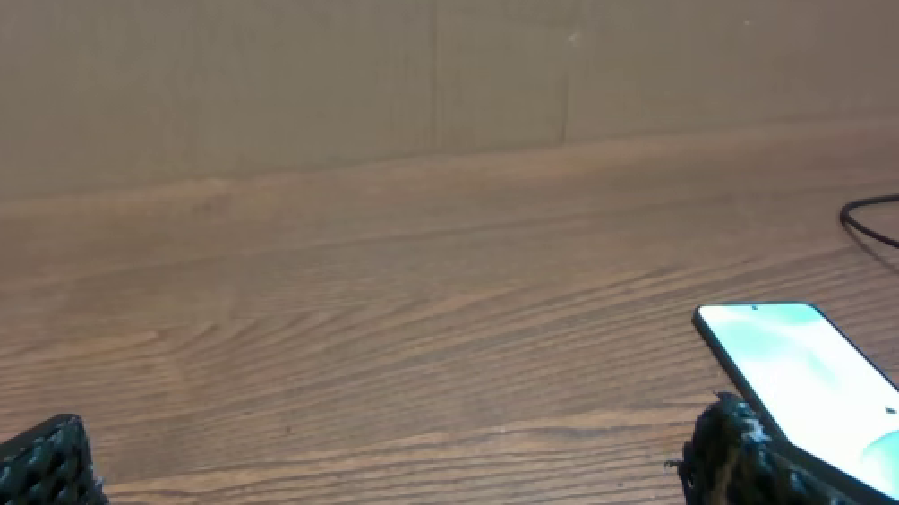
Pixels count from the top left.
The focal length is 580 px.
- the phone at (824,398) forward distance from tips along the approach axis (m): 0.164
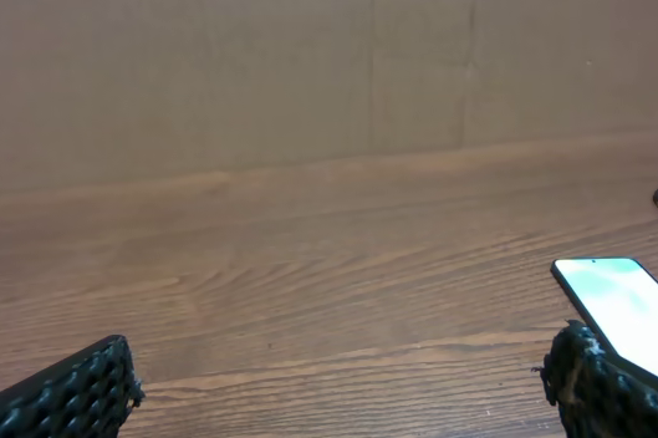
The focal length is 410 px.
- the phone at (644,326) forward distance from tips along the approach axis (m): 0.162
